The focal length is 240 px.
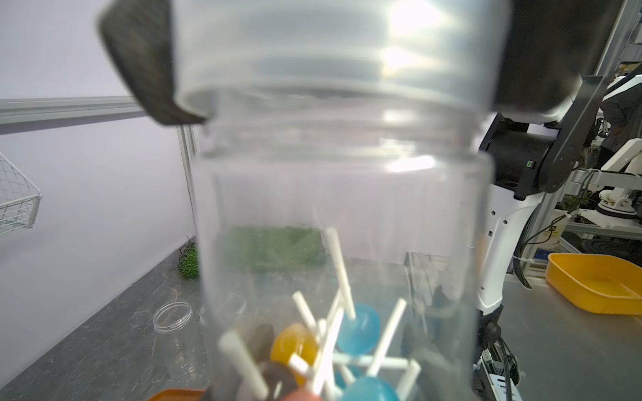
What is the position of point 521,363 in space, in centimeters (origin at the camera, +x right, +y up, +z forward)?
(39.5, -30.0, 44.9)

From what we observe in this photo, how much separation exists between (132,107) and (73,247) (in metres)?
0.307

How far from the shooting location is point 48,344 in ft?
1.579

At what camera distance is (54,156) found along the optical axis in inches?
18.60

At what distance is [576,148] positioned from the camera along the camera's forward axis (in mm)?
246

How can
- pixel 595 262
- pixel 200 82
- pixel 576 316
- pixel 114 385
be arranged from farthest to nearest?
pixel 595 262
pixel 576 316
pixel 114 385
pixel 200 82

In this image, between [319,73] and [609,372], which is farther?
[609,372]

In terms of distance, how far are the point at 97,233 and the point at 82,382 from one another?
0.899 ft

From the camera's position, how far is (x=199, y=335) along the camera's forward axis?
1.629 feet

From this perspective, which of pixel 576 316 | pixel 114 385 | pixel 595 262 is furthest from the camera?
pixel 595 262

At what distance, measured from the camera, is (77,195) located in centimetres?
51.2

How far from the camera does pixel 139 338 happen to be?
1.603 ft

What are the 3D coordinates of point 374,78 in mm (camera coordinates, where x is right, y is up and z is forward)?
(14, 30, 63)

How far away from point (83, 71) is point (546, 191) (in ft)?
2.602

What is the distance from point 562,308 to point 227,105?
2.803 feet

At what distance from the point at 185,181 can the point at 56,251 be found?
352mm

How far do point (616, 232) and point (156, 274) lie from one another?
1.600m

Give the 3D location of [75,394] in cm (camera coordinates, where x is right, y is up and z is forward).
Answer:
(-39.2, -29.1, 40.1)

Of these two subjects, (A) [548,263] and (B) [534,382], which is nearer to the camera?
(B) [534,382]

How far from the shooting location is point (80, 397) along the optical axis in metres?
0.396

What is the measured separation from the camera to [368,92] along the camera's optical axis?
2.66 inches

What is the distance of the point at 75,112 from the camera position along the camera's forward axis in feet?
1.560

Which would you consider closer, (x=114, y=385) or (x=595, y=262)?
(x=114, y=385)
